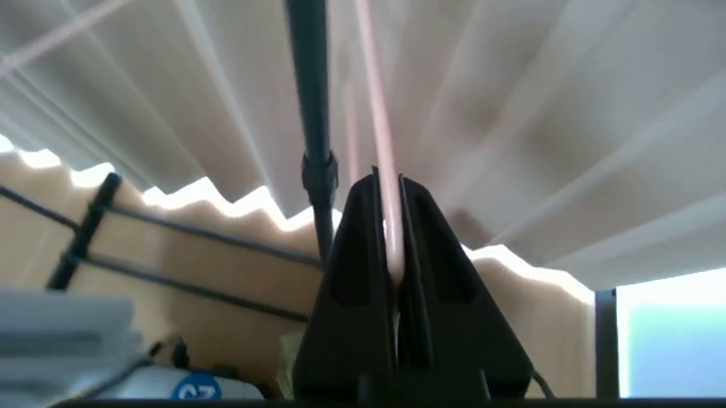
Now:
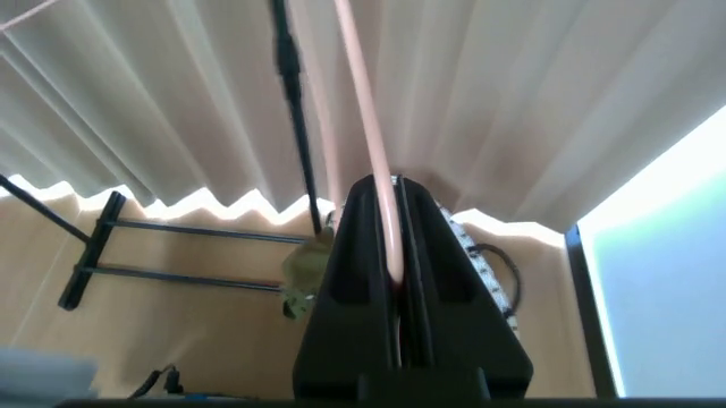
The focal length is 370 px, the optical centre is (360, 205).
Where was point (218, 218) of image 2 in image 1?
[223, 214]
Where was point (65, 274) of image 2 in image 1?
[50, 261]
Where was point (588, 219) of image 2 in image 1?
[627, 282]
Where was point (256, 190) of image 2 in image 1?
[264, 188]
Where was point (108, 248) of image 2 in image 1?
[99, 236]
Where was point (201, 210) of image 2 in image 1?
[204, 202]
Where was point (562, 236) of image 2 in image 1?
[592, 293]
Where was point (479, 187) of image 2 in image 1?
[516, 230]
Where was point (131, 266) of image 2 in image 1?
[122, 260]
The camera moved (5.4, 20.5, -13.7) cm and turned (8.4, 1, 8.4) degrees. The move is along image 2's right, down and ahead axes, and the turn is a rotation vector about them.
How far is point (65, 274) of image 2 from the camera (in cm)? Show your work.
In image 1: (50, 261)
Lens distortion: small
With the camera's turn undone = (50, 261) rotated by (-8.4, -1, -8.4) degrees = (41, 368)
Parallax in y = 368 - 274 = 94 px
Pixels from centre = 368 - 205 = 163 px
Depth = (focal length * move down - pixels from centre * move ahead) / parallax = (370 * 20.5 - 163 * (-13.7)) / 94 = (7585 - (-2233.1)) / 94 = 9818.1 / 94 = 104.4 cm
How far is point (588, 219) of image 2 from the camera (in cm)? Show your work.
In image 1: (627, 282)
Lens distortion: small
With the camera's turn undone = (627, 282) rotated by (-8.4, -1, -8.4) degrees = (639, 298)
Parallax in y = 298 - 219 = 79 px
Pixels from centre = 298 - 205 = 93 px
Depth = (focal length * move down - pixels from centre * move ahead) / parallax = (370 * 20.5 - 93 * (-13.7)) / 79 = (7585 - (-1274.1)) / 79 = 8859.1 / 79 = 112.1 cm
